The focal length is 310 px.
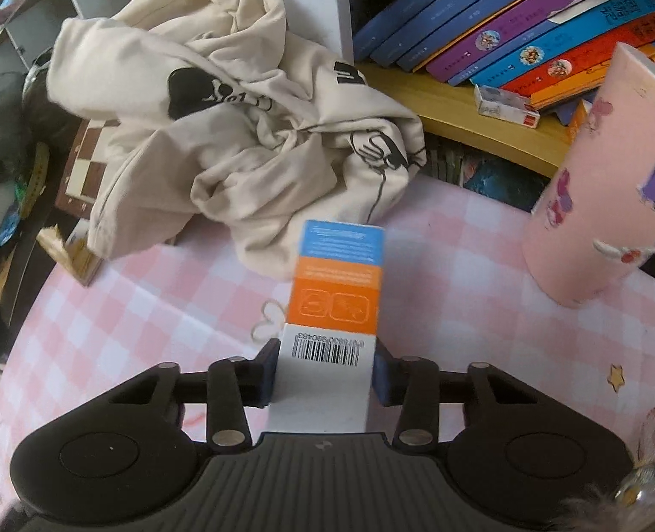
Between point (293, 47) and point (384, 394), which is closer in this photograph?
point (384, 394)

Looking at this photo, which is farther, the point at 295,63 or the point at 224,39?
the point at 295,63

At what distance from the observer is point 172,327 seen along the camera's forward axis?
0.20 m

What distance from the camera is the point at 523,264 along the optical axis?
0.659 ft

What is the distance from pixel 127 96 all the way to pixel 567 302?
314mm

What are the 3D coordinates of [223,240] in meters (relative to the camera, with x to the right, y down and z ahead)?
(-0.078, -0.019, 0.230)

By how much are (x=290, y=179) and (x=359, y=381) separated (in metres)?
0.13

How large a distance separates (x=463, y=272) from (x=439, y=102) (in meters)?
0.14

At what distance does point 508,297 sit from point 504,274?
0.02 metres

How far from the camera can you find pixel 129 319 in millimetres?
205

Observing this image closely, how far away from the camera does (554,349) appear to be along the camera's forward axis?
0.17 meters

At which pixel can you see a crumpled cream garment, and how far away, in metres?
(247, 147), 0.183 metres

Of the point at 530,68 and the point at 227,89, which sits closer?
the point at 227,89

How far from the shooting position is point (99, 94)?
0.14 meters

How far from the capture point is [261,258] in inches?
8.30

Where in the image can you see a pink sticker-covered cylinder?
(597, 190)

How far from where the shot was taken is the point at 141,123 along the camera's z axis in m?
0.16

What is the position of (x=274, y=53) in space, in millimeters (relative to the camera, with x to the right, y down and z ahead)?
(-32, -132, 164)

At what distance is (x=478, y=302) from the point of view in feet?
0.63
